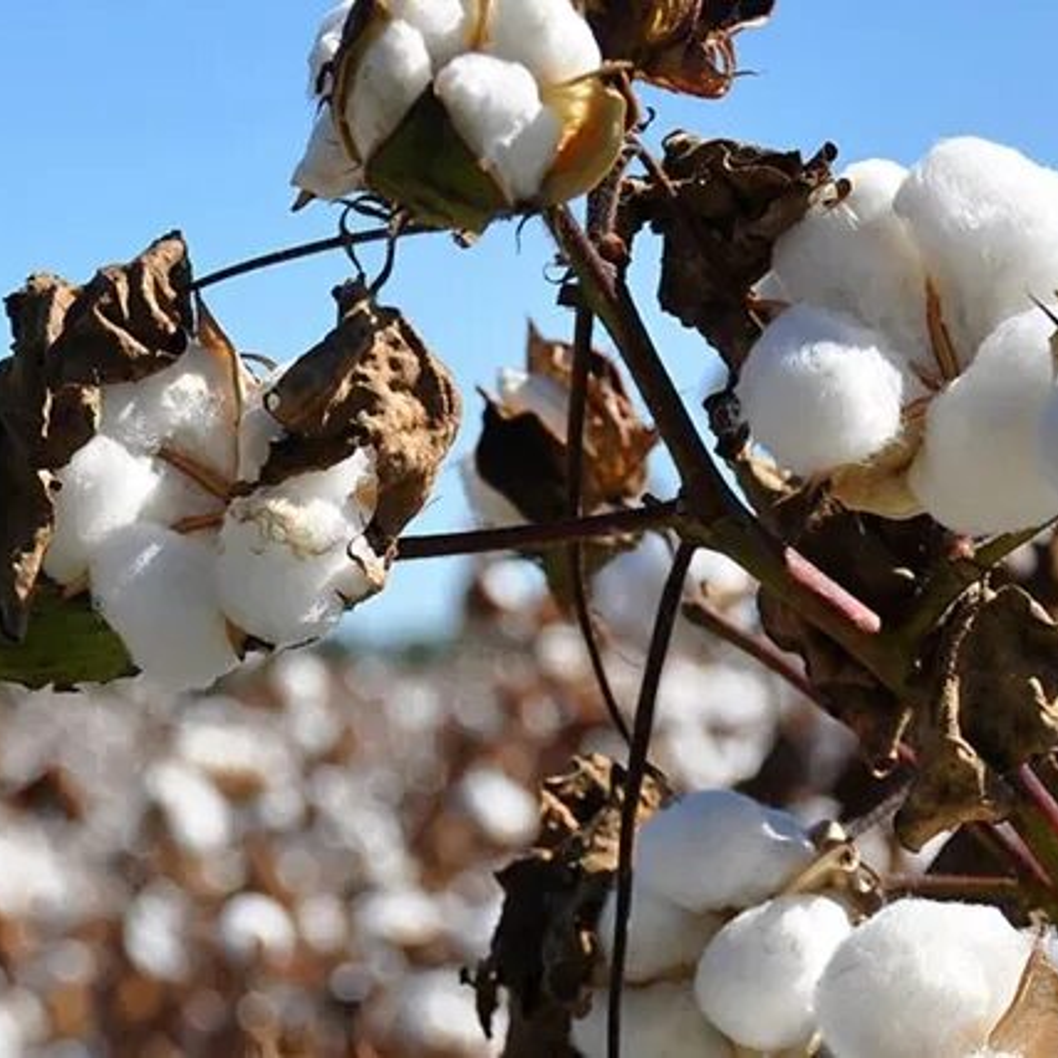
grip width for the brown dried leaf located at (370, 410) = 1.0 inches
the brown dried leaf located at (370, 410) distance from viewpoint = 25.4 inches
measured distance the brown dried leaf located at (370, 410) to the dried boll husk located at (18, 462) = 2.0 inches
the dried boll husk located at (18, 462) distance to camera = 25.5 inches
